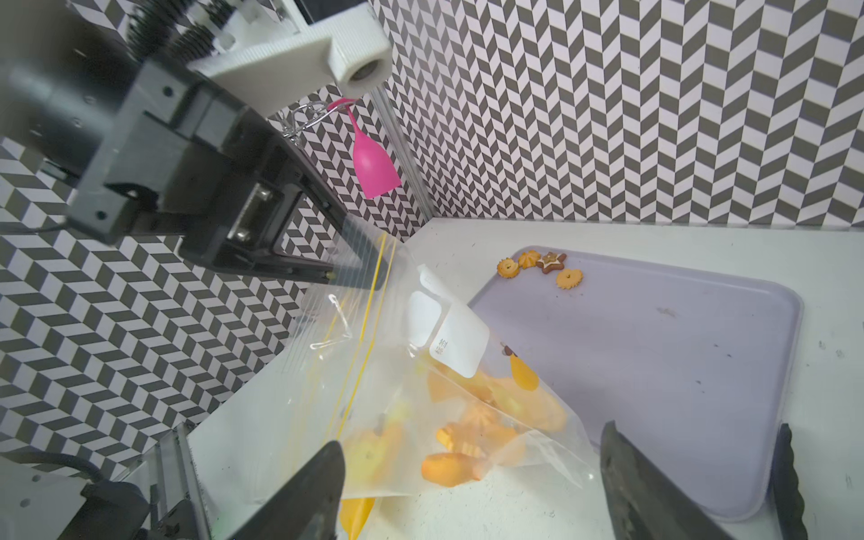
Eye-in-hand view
the orange cookie @ <568, 278> offset left or right of the gripper ... Right by 0.196 m
the orange cookie @ <568, 278> approach depth from fingertips ... 0.358 m
